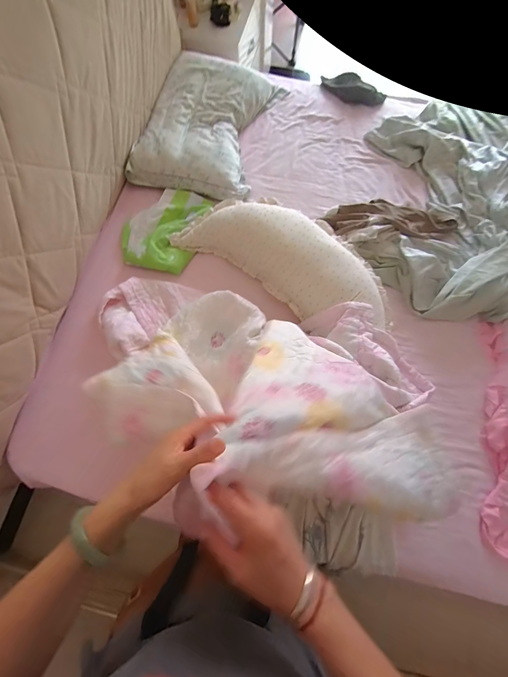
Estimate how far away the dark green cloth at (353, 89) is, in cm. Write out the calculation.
Edge pixels: (320, 78), (385, 98)
Actual size: about 29.4 cm
Size in the image = sqrt((385 - 320)^2 + (98 - 78)^2) = 68 px
Focal length: about 300 px
Distance from the camera = focal length * actual size / size in the image = 300 * 29.4 / 68 = 129.7 cm
